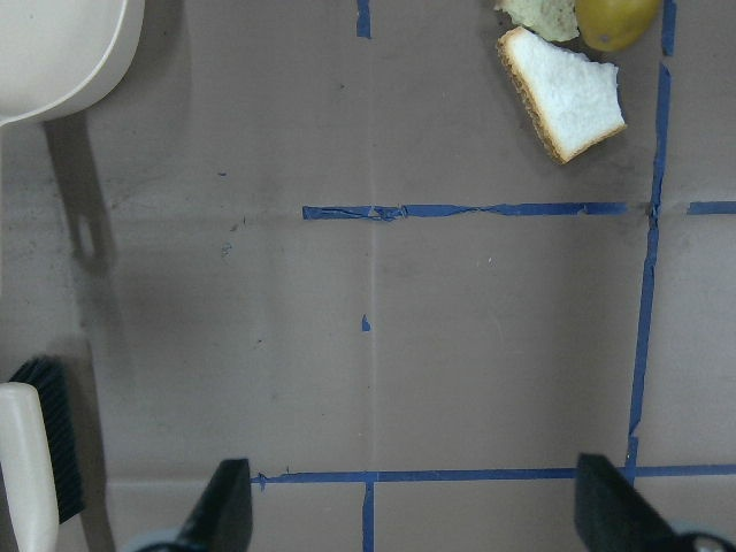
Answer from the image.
gripper-frame offset to the yellow-green fruit? A rough figure will do. 0.15 metres to the right, 0.21 metres up, 0.23 metres forward
In a straight line, how far is the brush handle seen at [24, 443] from the fingertips? A rough figure will do. ~0.39 metres
Need the vertical delta between the gripper's pointing axis and the bread slice seen at [568, 91] in gripper coordinates. A rough figure will do. 0.17 metres up
how far ahead along the gripper direction is the bread slice seen at [568, 91]
A rough figure will do. ~0.27 metres
Left of the end effector or right of it, where's the bread slice seen at [568, 91]? Right
